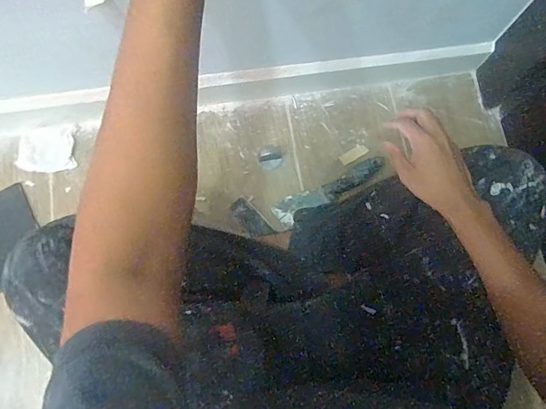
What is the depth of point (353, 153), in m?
0.859
